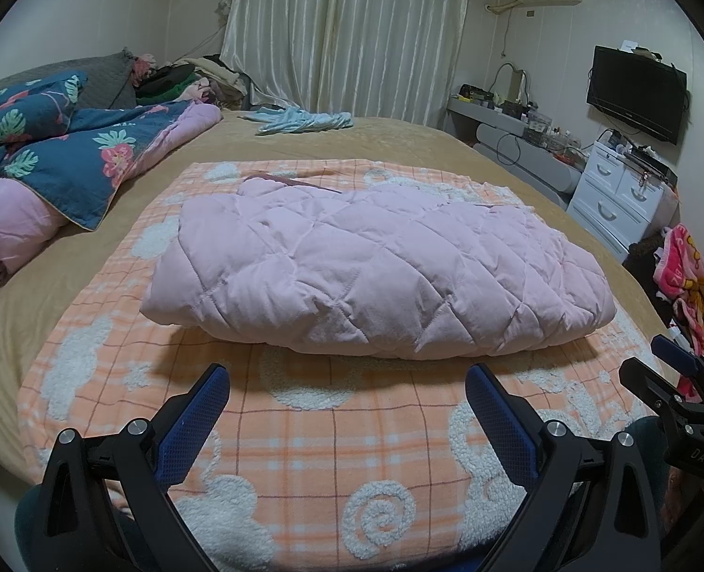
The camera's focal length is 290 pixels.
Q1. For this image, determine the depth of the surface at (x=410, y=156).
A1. approximately 94.0cm

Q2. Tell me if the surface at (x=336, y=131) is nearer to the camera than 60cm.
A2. no

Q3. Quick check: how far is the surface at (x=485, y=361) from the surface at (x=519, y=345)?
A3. approximately 4.3cm

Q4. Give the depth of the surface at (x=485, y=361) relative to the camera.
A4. approximately 29.5cm

